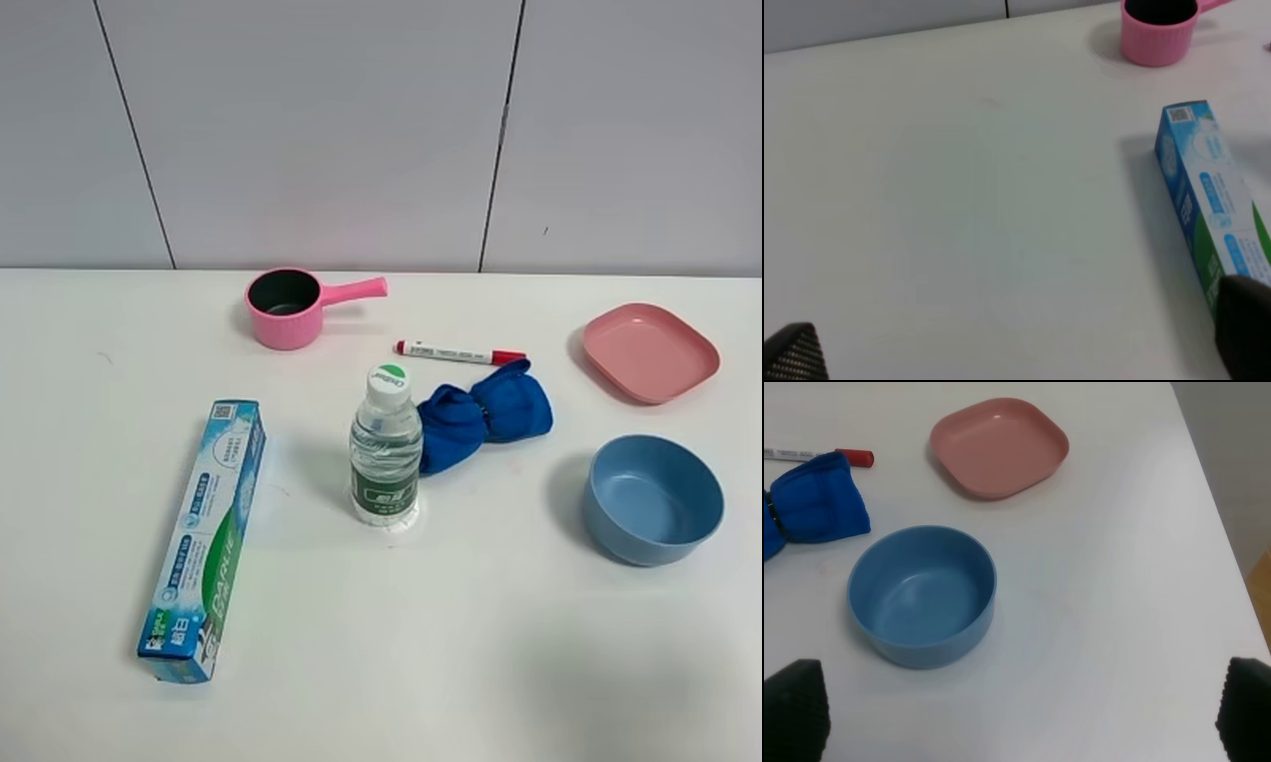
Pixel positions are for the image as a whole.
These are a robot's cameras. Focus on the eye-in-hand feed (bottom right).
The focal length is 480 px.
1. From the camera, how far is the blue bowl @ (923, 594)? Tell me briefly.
415 millimetres from the camera.
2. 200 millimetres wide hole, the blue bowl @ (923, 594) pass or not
yes
